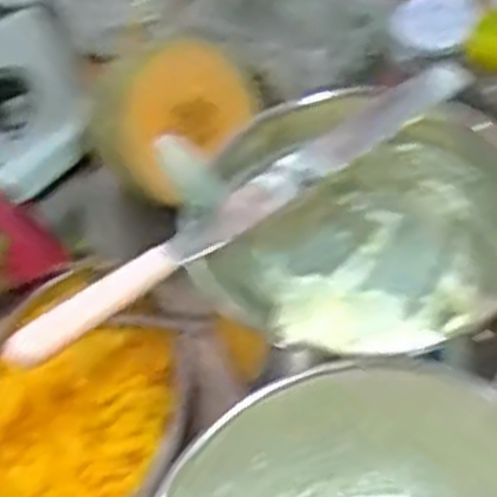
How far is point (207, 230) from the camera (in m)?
0.619
